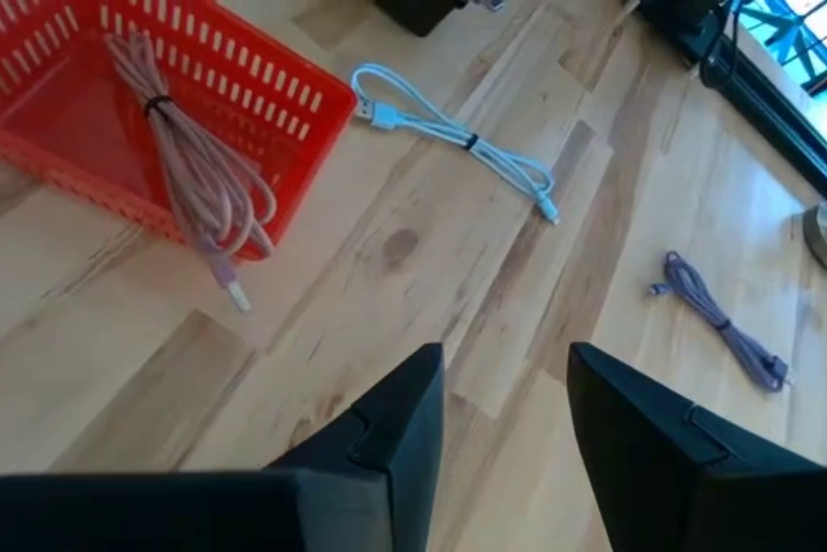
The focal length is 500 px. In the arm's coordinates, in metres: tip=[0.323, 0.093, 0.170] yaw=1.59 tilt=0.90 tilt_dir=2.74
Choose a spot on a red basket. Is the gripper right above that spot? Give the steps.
Red basket: pixel (52, 106)
Where the gripper would land: (325, 446)
Error right in the picture ≈ -0.156 m
Error up in the picture ≈ 0.150 m
Picture right, in the arm's axes = (cos(yaw), sin(yaw)) = (cos(1.59), sin(1.59)) = (-0.019, 1.000)
Picture up, in the arm's axes = (-sin(yaw), cos(yaw)) = (-1.000, -0.019)
Move = error right * picture right + error up * picture up = -0.156 * (-0.019, 1.000) + 0.150 * (-1.000, -0.019) = (-0.147, -0.159) m
New position = tip + move = (0.323, 0.093) + (-0.147, -0.159) = (0.176, -0.066) m
Length of the move = sqrt((-0.147)^2 + (-0.159)^2) = 0.217 m
Lined up (within 0.02 m)? 0.217 >= 0.02, so no
